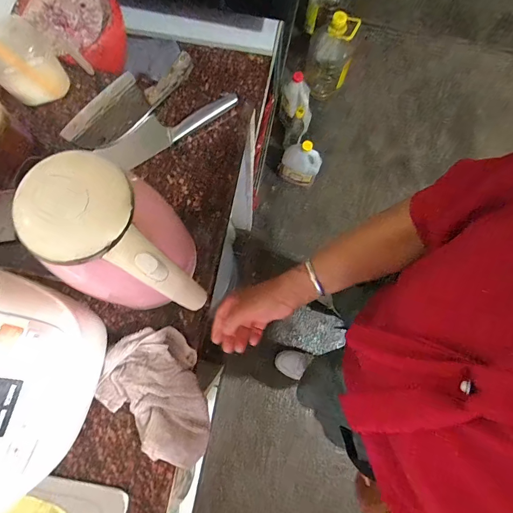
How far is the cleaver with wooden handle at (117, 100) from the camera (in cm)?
58.4
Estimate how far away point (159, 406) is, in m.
0.46
